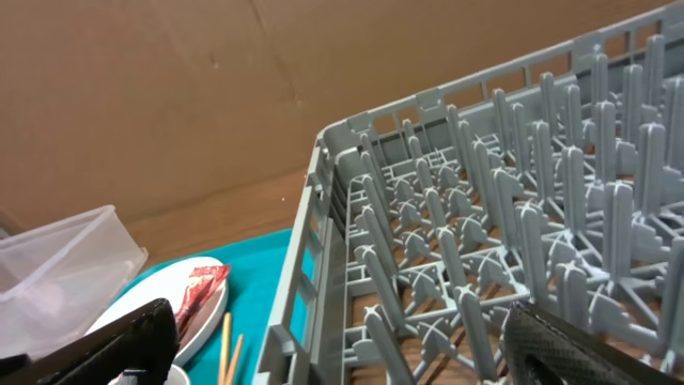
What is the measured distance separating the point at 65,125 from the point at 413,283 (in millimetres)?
702

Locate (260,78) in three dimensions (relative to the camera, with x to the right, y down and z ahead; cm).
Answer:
(-13.0, -18.6, 57.2)

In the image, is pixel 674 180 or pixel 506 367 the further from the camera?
pixel 674 180

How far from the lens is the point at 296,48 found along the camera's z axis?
542 mm

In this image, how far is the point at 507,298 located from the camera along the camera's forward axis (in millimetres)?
251

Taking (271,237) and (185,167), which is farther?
(185,167)

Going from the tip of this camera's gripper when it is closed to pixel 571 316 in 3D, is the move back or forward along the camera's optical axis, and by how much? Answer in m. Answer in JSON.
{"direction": "forward", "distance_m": 0.083}

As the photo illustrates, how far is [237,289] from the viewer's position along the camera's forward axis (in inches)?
15.97

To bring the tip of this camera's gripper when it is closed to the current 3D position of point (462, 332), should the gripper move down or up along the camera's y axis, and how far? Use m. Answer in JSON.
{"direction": "down", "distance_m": 0.067}

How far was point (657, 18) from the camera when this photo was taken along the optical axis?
382 millimetres

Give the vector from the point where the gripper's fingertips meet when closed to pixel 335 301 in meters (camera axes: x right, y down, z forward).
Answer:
(-0.003, 0.055, 0.188)

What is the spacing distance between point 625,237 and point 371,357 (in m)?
0.185

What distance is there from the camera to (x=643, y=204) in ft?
0.877

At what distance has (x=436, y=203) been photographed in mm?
267

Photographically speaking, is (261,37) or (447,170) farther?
(261,37)

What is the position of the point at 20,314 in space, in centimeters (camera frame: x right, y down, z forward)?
(-38.5, 15.0, 41.6)

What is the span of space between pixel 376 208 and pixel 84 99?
59.2cm

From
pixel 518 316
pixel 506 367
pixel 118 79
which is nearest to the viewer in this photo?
pixel 518 316

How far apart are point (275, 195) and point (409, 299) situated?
35.8cm

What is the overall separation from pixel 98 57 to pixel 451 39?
57.2 centimetres

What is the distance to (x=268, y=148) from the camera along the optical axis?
637 millimetres

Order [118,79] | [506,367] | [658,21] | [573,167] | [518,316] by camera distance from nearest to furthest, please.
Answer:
[518,316]
[506,367]
[573,167]
[658,21]
[118,79]

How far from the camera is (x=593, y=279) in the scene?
0.239 m

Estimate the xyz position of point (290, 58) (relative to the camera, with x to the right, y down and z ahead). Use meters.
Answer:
(-0.078, -0.211, 0.551)

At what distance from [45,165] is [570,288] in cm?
88.6

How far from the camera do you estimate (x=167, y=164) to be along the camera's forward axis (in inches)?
26.45

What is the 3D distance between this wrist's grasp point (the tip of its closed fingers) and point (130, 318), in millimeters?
50
